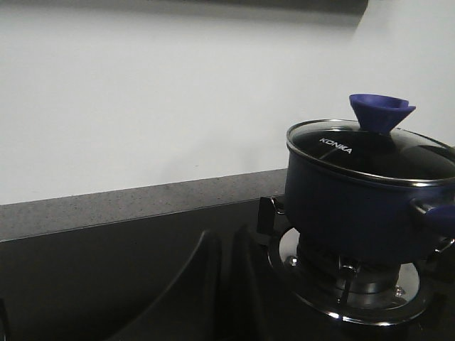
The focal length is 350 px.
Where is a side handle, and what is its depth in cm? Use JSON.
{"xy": [436, 210], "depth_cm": 26.6}
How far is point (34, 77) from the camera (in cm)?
44.9
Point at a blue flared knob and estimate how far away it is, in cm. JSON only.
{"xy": [380, 112], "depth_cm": 32.7}
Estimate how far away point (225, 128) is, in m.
0.590
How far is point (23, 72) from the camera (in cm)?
44.1
